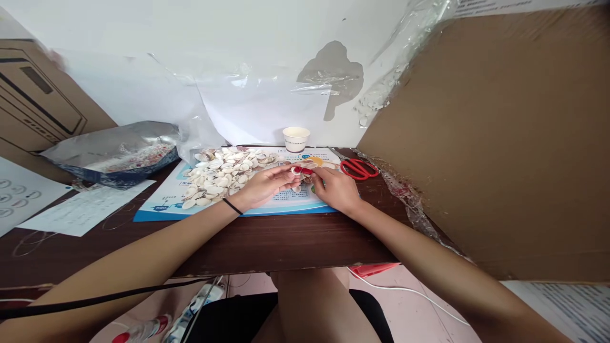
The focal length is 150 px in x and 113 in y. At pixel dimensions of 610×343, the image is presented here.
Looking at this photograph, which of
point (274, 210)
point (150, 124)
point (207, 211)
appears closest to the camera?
point (207, 211)

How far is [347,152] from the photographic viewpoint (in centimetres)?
47.4

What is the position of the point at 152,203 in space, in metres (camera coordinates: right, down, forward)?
(-0.284, 0.078, 0.287)

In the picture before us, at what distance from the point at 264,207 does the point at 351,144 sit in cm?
37.1

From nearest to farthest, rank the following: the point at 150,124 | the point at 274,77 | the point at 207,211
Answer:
the point at 207,211
the point at 274,77
the point at 150,124

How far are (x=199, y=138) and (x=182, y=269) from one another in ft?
1.057

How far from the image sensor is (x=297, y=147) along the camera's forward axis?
1.419 feet

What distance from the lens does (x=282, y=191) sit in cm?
32.9

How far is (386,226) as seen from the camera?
24.0 centimetres

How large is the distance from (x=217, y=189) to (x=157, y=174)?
16.3 cm

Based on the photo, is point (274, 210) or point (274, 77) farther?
point (274, 77)

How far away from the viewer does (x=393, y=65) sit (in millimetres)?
308

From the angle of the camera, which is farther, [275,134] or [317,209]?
[275,134]

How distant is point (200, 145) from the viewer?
34.2 cm

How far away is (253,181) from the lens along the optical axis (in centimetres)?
27.3

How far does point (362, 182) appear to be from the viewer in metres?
0.380

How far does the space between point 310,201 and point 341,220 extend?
0.076 meters

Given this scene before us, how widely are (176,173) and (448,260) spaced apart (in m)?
0.533

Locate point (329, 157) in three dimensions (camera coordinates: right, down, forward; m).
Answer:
(0.077, -0.059, 0.449)

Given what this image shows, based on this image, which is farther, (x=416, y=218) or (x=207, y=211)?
(x=416, y=218)

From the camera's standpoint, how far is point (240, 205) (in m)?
0.256

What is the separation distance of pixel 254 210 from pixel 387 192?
0.301 m

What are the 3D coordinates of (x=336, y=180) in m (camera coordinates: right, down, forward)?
(0.058, 0.020, 0.261)
